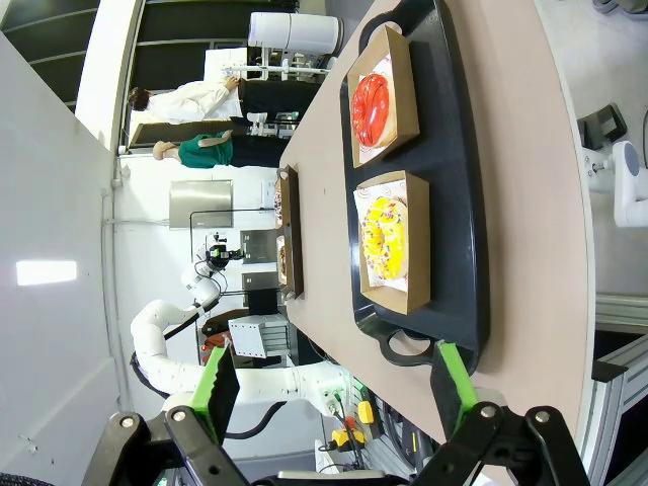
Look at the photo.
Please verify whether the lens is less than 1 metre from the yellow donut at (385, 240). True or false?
true

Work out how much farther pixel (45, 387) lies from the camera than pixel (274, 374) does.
1.03 metres behind.

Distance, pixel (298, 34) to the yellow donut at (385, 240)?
2.91 metres or so.

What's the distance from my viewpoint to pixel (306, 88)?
Its depth is about 2.52 metres.

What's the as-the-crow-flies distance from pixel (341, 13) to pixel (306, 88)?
That's roughly 1.05 metres.

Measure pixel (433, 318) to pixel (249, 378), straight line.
Around 0.87 metres, point to point.

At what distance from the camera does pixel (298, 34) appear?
2.68 metres.

